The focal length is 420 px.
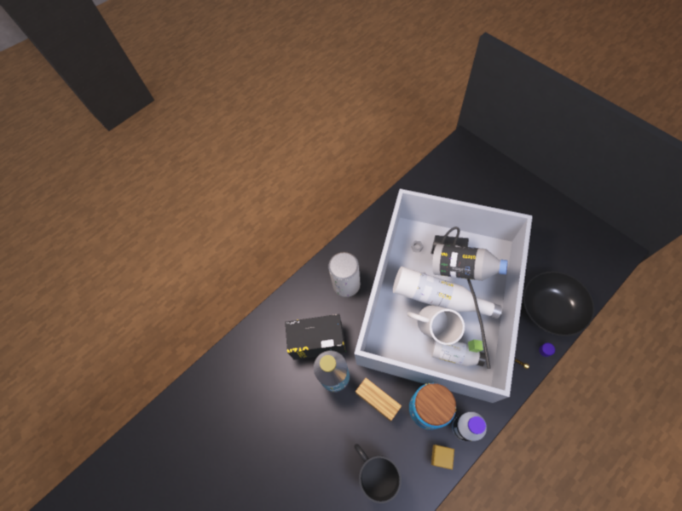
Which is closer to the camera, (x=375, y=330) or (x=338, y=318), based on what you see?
(x=338, y=318)

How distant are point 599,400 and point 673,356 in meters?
0.336

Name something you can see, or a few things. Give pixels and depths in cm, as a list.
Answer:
- mug [378, 478]: 85.2 cm
- bottle [440, 293]: 88.8 cm

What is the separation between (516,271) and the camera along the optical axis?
0.932 metres

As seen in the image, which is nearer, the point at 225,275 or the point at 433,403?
the point at 433,403

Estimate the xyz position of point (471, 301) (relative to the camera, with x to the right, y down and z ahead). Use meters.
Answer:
(0.276, 0.097, 0.897)

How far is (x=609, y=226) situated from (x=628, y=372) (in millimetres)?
807

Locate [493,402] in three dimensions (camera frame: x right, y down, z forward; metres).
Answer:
(0.321, 0.310, 0.892)

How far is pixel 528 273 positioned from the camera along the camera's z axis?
1.014 meters

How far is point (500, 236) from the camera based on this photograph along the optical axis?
1040 millimetres

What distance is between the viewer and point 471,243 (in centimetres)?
105.3

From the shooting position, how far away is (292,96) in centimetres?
222.6

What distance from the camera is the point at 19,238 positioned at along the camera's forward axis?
6.473 ft

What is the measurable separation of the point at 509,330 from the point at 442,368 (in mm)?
167

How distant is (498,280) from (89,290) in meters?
1.689

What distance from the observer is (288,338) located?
2.967 ft

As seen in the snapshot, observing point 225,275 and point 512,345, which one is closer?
point 512,345

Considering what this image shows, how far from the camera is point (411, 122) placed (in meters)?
2.102
